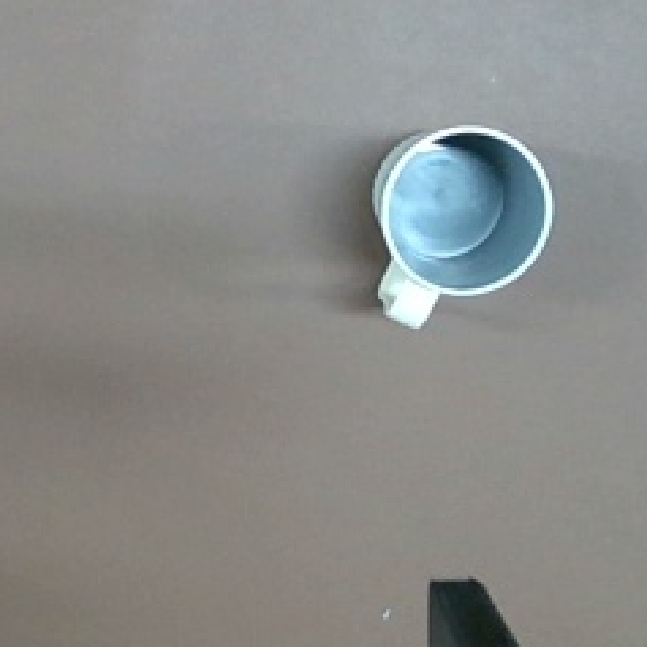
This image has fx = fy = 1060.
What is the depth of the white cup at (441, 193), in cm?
57.0
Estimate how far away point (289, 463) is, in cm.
62.6
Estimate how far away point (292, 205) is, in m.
0.610
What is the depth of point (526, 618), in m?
0.620
